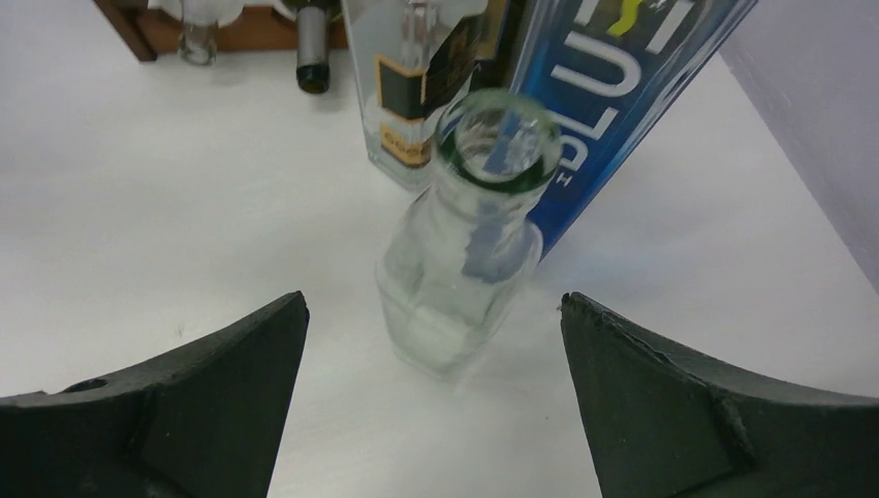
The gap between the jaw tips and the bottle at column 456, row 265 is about 1.7 centimetres.
